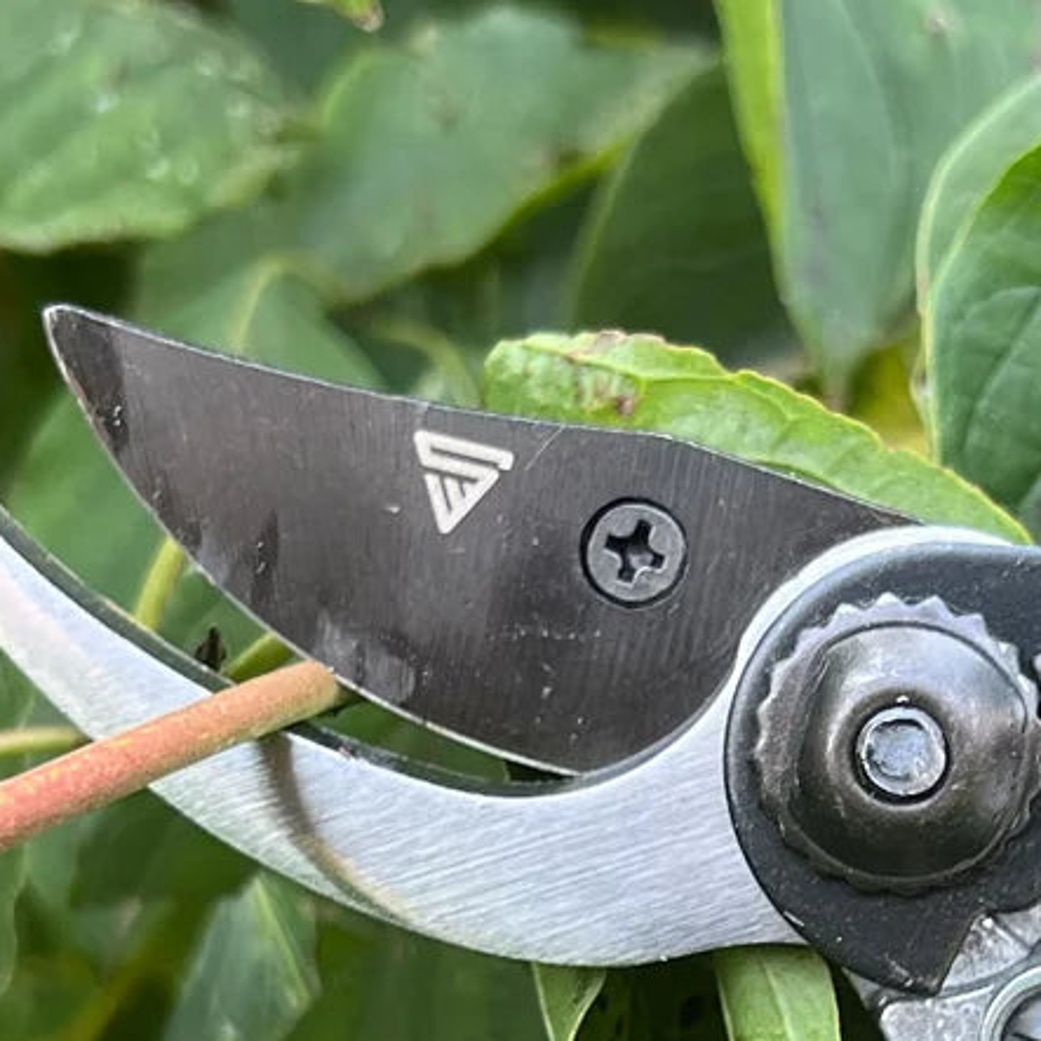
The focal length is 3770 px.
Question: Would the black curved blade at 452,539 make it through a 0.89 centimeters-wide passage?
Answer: No.

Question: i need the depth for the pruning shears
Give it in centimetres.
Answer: 26.3

